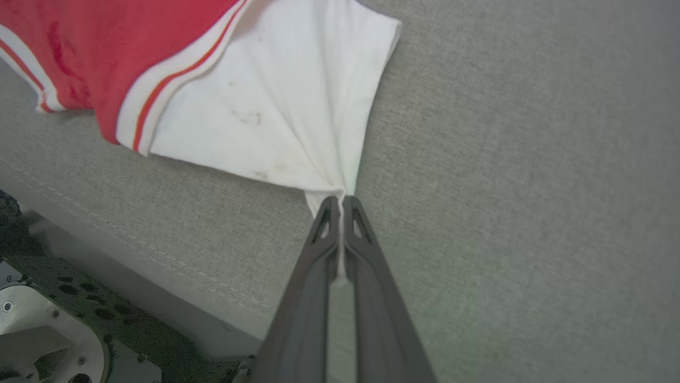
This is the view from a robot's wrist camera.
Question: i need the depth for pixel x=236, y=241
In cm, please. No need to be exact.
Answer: approx. 13 cm

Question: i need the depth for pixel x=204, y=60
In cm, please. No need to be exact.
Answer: approx. 13 cm

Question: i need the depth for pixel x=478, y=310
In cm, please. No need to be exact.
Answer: approx. 13 cm

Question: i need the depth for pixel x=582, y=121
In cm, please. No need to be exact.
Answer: approx. 15 cm

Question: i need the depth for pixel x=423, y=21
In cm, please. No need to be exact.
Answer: approx. 16 cm

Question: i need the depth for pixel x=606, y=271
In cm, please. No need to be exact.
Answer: approx. 14 cm

